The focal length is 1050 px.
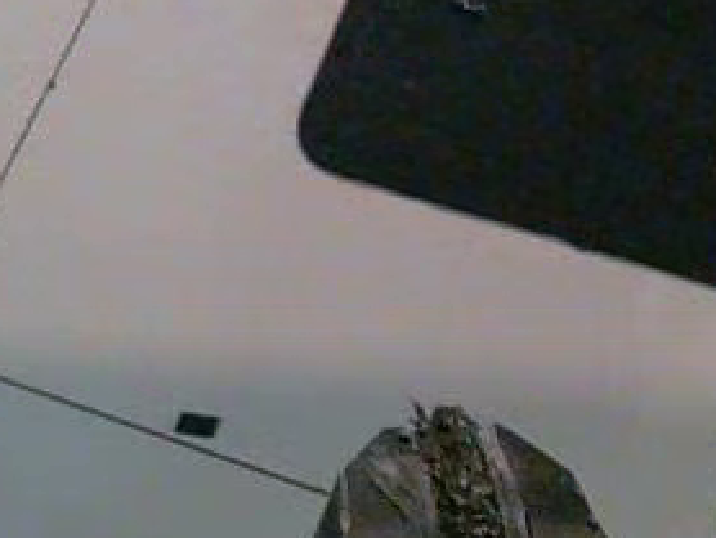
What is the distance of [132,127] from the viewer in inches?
31.69

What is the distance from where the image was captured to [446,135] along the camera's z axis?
2.663 feet

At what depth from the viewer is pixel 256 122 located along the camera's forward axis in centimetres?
80.6

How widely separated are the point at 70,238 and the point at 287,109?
0.625 feet

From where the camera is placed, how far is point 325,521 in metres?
0.091

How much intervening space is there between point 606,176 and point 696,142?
0.242 ft

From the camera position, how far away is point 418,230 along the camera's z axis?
2.534 feet

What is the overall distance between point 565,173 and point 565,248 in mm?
60

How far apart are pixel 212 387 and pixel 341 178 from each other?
0.610ft

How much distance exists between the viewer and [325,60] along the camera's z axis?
0.827m

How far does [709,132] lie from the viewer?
0.800 m

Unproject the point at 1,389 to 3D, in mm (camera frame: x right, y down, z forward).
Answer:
(-255, 87, 735)

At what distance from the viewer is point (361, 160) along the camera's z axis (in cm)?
80.1

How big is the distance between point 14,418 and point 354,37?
1.278 ft

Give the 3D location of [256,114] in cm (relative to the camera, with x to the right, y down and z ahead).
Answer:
(-7.8, -11.8, 80.8)

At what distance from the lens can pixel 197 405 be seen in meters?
0.723

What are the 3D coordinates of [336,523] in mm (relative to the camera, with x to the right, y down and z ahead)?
(-2, 22, 88)

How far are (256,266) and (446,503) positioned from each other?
682mm
